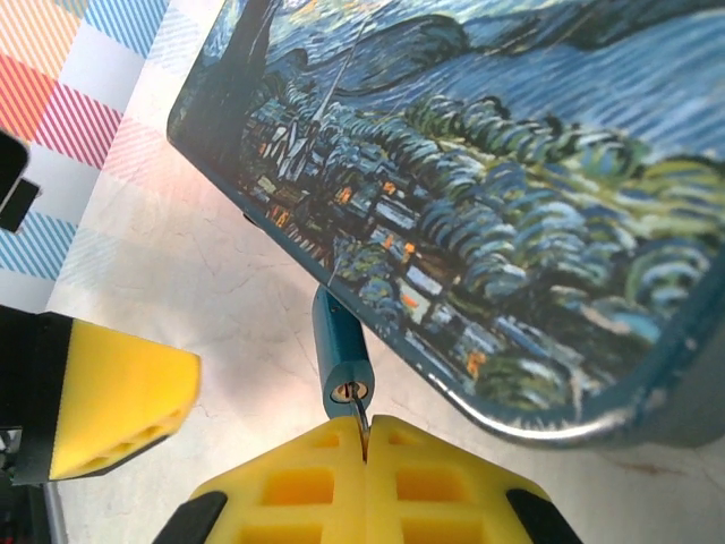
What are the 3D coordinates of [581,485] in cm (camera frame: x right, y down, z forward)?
(5.4, 5.1, 10.6)

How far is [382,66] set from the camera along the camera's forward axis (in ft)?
0.258

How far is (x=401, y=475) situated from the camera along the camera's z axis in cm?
6.9

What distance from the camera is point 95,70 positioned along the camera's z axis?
613mm

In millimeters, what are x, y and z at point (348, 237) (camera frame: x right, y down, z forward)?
(-1, -6, 73)

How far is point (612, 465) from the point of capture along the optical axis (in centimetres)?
10.3

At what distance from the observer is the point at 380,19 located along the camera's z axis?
8.3cm

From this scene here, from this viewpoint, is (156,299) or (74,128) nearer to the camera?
(156,299)

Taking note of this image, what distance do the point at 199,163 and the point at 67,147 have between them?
0.619m

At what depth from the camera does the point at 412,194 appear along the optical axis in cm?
6.6

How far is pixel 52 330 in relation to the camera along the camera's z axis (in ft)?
0.564

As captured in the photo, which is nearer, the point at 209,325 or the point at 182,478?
the point at 182,478

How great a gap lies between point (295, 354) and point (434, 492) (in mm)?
130

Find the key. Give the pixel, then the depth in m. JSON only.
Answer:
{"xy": [359, 406], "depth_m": 0.091}

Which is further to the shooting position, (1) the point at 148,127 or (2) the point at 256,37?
(1) the point at 148,127

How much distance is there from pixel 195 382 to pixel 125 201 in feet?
1.251

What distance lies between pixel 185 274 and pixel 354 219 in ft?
0.844

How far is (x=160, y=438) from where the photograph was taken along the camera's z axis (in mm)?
164
